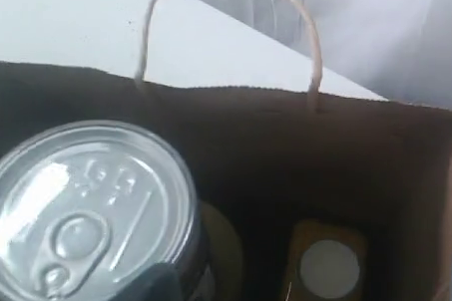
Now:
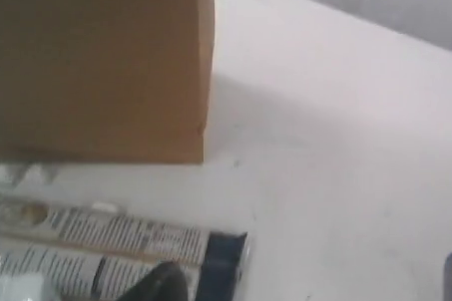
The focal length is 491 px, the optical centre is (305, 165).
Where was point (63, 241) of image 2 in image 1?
out of view
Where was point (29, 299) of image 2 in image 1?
out of view
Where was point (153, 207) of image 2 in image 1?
out of view
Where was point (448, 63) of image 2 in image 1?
out of view
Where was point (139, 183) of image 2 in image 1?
out of view
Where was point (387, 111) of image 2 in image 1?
out of view
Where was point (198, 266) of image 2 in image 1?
out of view
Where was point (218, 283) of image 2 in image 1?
out of view
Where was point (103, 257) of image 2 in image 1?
out of view
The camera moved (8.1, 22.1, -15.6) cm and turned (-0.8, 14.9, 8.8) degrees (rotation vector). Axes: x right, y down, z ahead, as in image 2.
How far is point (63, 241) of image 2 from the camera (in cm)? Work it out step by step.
Same point in image 1: out of view, so can't triangulate
Estimated depth ≈ 43.9 cm
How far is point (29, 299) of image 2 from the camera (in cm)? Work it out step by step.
Same point in image 1: out of view, so can't triangulate
Estimated depth ≈ 34.2 cm
